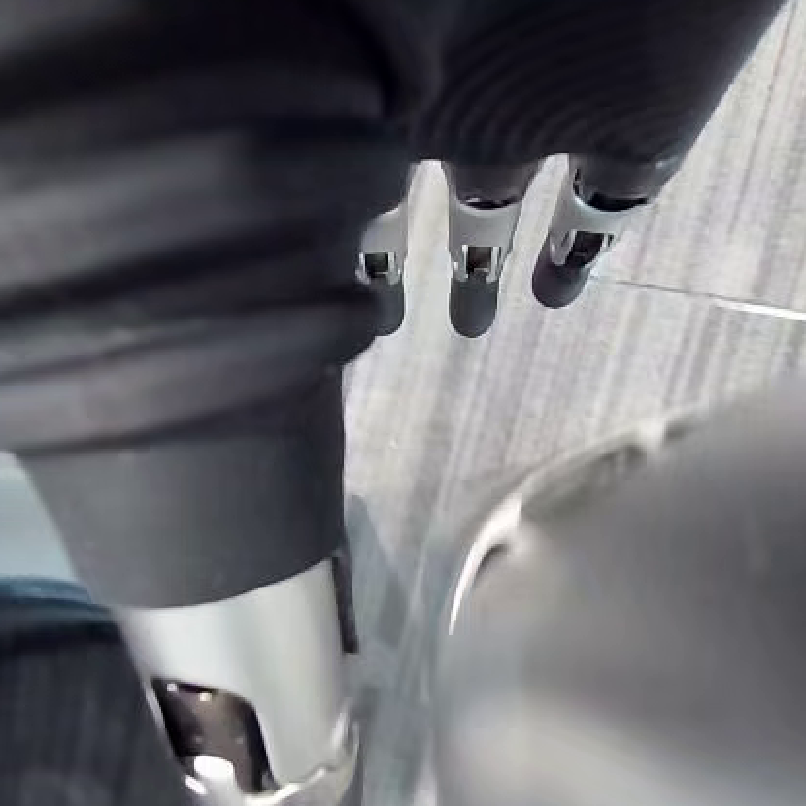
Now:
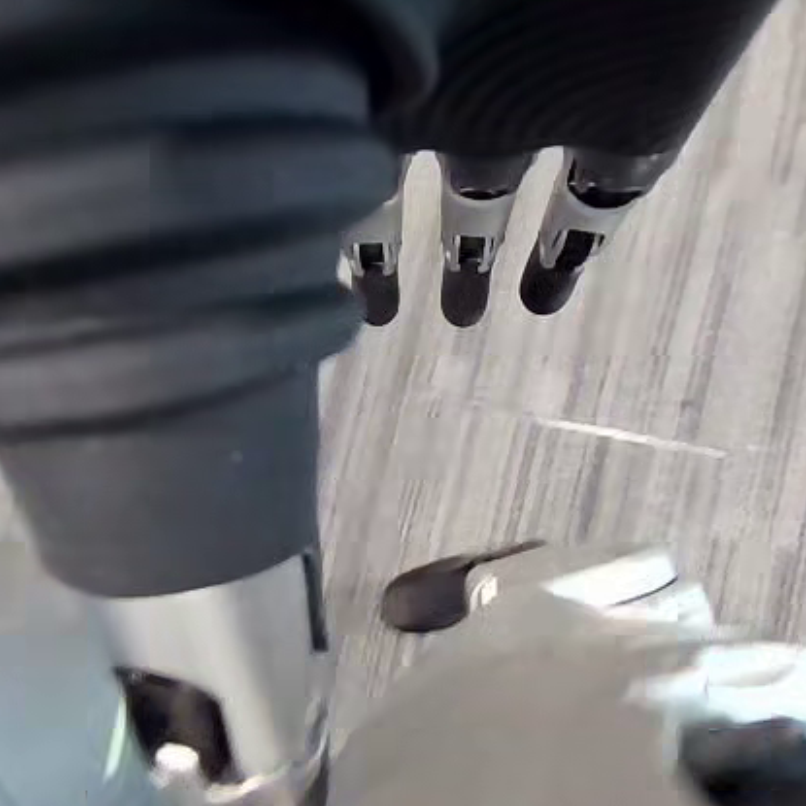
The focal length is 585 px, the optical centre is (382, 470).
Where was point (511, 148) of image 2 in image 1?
on the gripper
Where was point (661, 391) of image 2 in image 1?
out of view
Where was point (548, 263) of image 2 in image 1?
on the gripper
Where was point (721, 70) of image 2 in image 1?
on the gripper
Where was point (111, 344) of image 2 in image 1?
on the gripper
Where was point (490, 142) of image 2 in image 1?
on the gripper
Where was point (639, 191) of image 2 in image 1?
on the gripper
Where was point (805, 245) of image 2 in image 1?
out of view
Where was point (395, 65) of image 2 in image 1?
on the gripper
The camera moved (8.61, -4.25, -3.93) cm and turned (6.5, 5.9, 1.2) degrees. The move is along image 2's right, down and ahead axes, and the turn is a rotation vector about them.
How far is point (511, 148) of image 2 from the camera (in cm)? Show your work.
Match in image 1: it moves with the camera, so can't triangulate
Depth ≈ 7.0 cm
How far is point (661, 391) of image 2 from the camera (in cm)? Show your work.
Match in image 1: out of view, so can't triangulate
Depth ≈ 61.2 cm
